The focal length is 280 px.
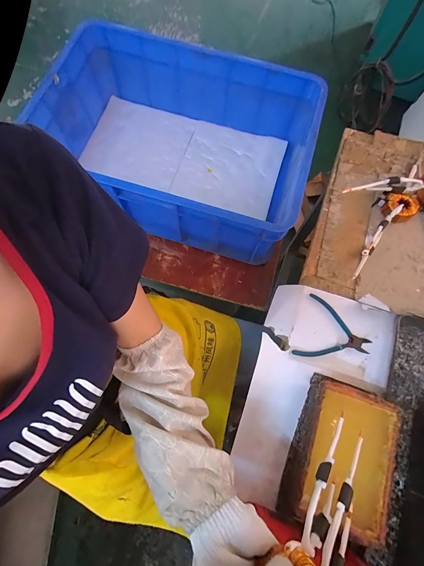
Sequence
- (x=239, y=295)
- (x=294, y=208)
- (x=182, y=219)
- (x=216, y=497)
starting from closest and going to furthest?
(x=216, y=497) → (x=294, y=208) → (x=182, y=219) → (x=239, y=295)

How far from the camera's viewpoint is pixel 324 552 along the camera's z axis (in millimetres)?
324

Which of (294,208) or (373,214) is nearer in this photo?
(294,208)

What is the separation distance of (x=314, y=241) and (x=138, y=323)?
1.556 feet

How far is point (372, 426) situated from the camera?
0.444 meters

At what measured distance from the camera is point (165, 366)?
350 millimetres

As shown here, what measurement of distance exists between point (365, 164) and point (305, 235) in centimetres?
60.6

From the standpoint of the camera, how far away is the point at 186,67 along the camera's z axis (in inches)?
28.06

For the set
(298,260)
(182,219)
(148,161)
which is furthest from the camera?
(298,260)

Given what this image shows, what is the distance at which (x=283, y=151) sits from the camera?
79.7 centimetres

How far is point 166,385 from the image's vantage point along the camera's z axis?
1.119ft

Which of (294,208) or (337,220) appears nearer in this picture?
(294,208)

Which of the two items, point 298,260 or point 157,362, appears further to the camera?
point 298,260

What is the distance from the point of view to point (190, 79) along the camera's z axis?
0.735 m

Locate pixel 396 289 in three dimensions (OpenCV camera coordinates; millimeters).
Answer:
(403, 14, 609)

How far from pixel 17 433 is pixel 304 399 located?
0.442 meters

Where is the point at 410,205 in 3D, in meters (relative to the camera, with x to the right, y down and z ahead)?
(0.443, -0.172, 0.627)

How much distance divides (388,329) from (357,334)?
0.061 metres

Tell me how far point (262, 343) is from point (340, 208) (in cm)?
38.2

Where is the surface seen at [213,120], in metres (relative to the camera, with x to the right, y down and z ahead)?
(0.004, -0.471, 0.815)

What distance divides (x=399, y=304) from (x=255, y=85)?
61.9 centimetres

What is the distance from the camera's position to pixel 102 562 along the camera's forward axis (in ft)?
3.405

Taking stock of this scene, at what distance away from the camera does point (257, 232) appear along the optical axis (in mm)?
559
